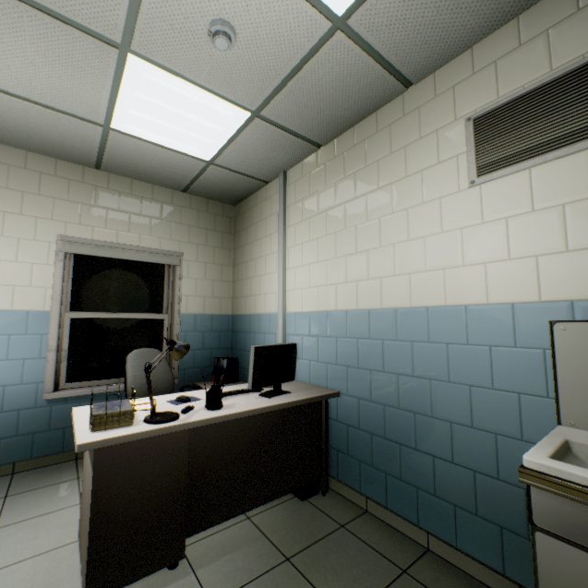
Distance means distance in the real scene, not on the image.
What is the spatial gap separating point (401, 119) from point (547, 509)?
98.6 inches

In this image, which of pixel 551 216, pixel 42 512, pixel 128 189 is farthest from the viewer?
pixel 128 189

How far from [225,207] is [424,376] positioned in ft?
12.1

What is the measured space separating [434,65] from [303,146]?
1.31 m

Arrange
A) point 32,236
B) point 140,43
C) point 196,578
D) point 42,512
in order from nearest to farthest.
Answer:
point 196,578
point 140,43
point 42,512
point 32,236

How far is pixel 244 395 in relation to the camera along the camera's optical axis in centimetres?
248

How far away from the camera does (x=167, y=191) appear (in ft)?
13.2

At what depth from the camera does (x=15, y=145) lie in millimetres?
3032

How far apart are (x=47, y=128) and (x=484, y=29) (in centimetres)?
362

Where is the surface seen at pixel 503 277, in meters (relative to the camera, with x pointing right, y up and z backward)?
(1.22, 0.10, -1.73)

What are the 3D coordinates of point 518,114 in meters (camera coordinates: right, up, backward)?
(1.30, 1.03, -1.71)

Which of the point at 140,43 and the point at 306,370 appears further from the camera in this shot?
the point at 306,370

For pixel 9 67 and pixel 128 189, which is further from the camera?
pixel 128 189

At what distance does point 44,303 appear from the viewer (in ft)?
10.3

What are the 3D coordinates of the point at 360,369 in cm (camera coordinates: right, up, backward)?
(56, -64, -250)

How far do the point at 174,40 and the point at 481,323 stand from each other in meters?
2.64

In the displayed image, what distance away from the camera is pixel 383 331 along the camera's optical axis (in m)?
2.35

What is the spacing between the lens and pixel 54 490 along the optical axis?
2.61m

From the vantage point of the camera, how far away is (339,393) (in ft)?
8.65

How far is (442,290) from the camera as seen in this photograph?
200 cm

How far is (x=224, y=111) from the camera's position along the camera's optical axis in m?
2.54

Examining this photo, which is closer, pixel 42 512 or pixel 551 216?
pixel 551 216

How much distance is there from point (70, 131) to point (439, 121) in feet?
10.7
